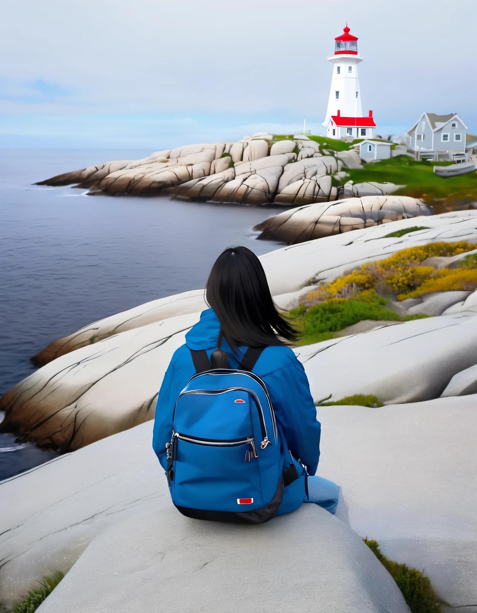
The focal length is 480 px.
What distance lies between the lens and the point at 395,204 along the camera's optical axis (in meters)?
24.2

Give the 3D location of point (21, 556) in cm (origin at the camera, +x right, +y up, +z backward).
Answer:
(-195, -225, -427)

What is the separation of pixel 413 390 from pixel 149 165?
4239 cm

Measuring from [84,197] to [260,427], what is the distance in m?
46.5

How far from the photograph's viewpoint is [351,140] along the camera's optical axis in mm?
42219

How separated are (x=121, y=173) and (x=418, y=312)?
133 feet

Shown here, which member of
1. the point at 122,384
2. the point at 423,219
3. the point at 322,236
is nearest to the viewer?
the point at 122,384

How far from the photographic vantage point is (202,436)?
82.8 inches

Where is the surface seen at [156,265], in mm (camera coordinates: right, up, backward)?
(-3921, 1971, -22797)

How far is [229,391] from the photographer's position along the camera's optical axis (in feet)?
7.02

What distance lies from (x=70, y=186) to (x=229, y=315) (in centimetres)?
5331

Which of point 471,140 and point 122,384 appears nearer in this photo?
point 122,384

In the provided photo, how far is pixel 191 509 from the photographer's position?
227cm

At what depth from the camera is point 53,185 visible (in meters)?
56.6

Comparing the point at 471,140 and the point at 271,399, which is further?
the point at 471,140

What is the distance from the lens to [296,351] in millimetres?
7902

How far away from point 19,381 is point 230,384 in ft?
36.5

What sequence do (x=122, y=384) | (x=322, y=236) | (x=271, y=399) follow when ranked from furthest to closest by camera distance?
(x=322, y=236) > (x=122, y=384) > (x=271, y=399)

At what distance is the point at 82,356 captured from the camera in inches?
404

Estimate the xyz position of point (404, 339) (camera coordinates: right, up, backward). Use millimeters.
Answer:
(2543, -501, -7293)

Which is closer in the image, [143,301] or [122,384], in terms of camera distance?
[122,384]

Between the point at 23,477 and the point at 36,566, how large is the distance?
2.80m

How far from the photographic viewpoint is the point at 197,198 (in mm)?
38125
